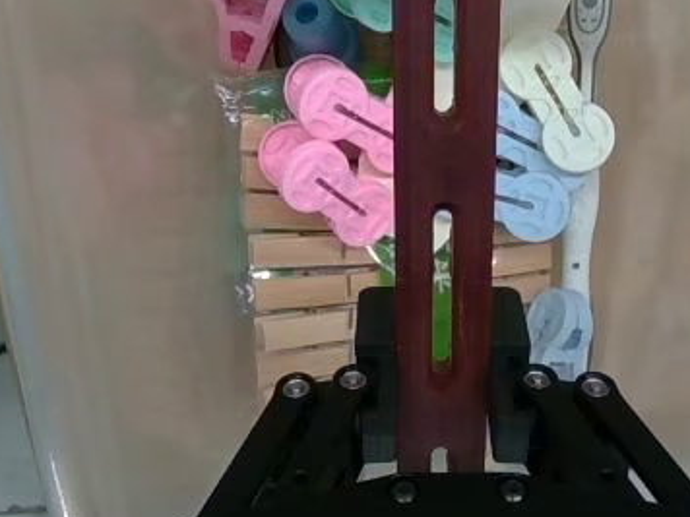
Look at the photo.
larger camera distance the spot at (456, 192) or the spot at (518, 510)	The spot at (456, 192).
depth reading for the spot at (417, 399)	0.162 m.
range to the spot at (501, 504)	0.121 m.
